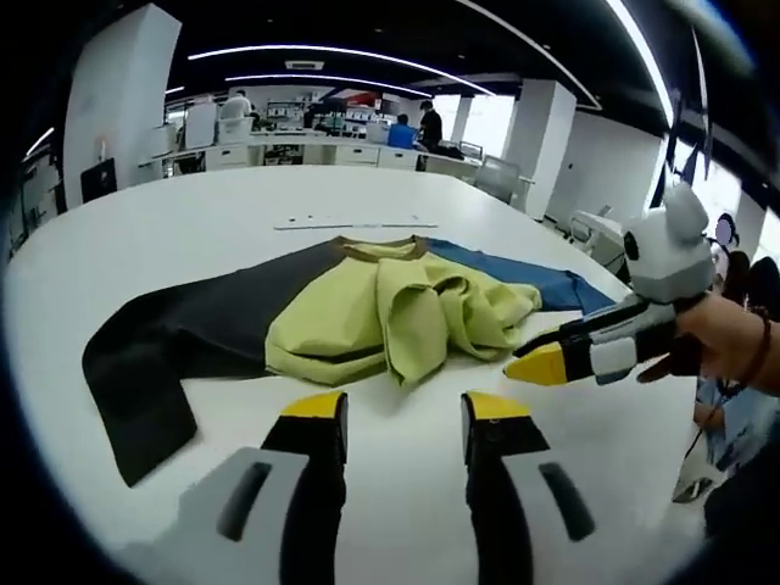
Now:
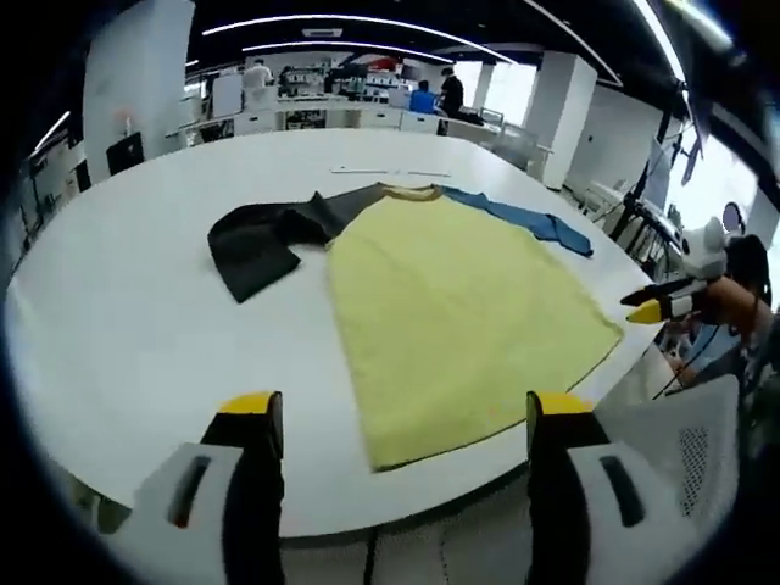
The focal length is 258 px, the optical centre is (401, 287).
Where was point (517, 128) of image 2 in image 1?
[497, 160]
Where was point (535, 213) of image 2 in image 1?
[550, 271]
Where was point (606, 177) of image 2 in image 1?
[590, 204]
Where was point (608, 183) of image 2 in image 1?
[593, 210]
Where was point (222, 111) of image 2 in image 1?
[194, 143]
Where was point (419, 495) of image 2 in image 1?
out of view
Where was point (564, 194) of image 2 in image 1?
[547, 225]
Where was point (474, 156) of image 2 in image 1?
[457, 195]
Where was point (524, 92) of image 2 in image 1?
[503, 123]
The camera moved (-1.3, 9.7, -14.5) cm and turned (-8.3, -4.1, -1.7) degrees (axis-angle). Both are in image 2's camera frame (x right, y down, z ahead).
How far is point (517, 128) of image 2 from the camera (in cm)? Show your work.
Match in image 1: (497, 160)
Lens distortion: too large to triangulate
Depth: about 242.3 cm
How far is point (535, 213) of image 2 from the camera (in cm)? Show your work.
Match in image 1: (550, 271)
Lens distortion: too large to triangulate
Depth: about 52.5 cm
